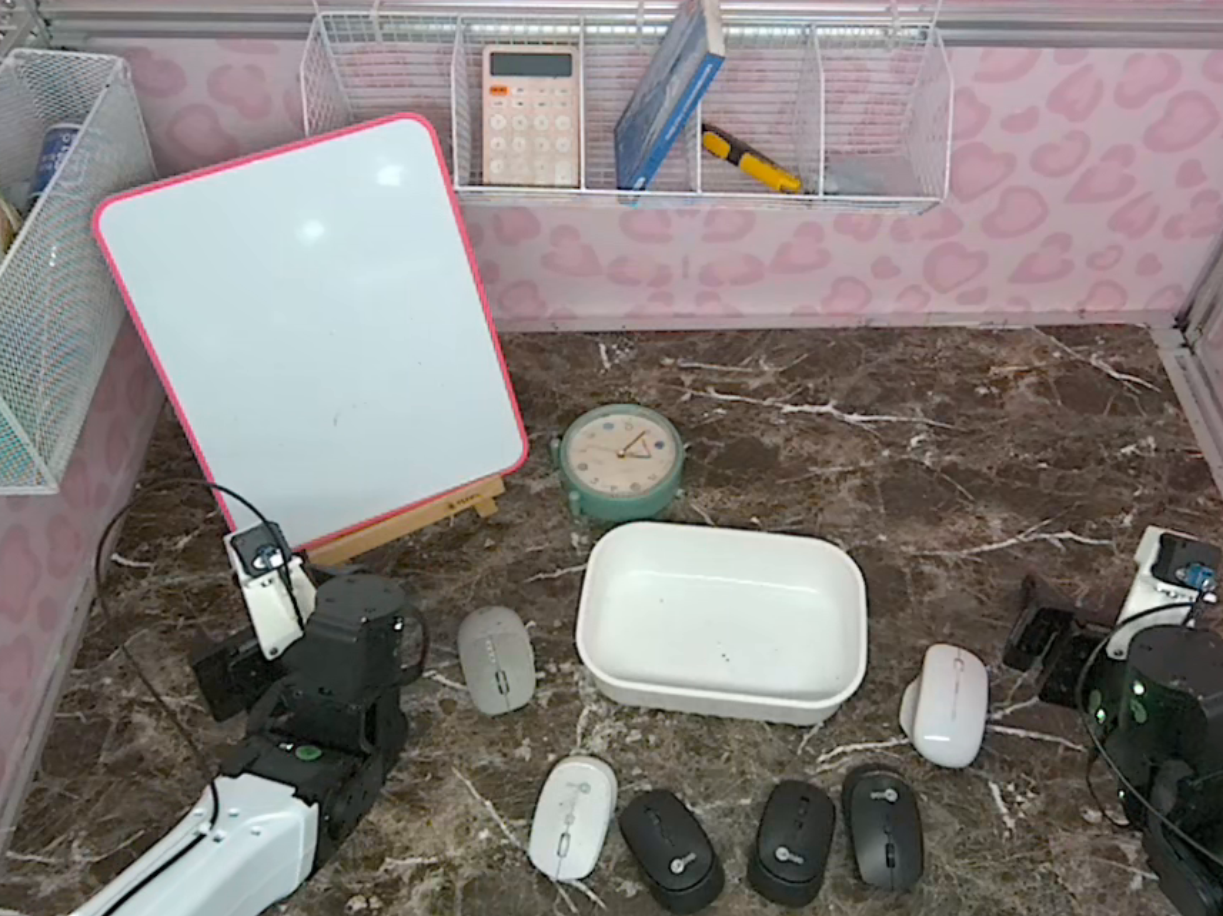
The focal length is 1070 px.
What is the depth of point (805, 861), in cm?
82.5
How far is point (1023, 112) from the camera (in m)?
1.072
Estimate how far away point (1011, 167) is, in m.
1.120
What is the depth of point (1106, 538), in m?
1.050
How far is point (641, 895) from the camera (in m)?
0.836
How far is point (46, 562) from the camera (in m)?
1.024
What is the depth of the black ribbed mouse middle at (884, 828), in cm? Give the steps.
True span ≈ 9.8 cm
Opposite edges: (884, 765), (884, 892)
Span in the image = 892 − 765 = 127 px
Distance = focal length × true span ÷ span in the image = 1070 × 9.8 ÷ 127 = 82.6 cm
